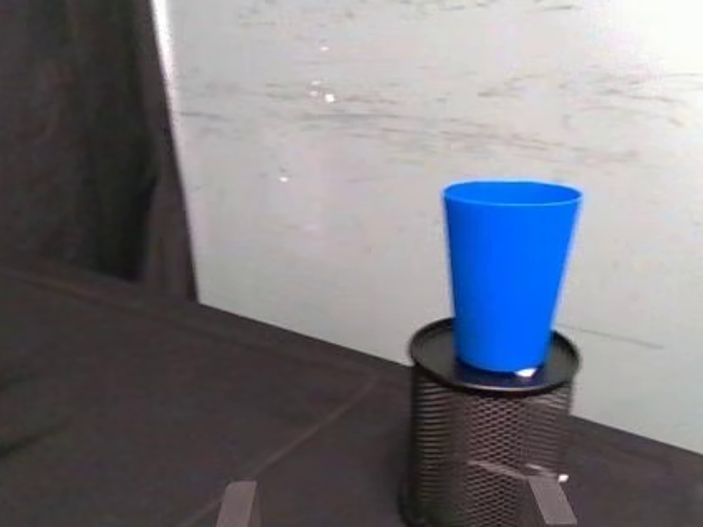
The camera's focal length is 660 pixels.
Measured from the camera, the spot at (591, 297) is 70.6 cm away.
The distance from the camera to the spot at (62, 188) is 90.0 cm.
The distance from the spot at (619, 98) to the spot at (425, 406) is 45.3 cm.
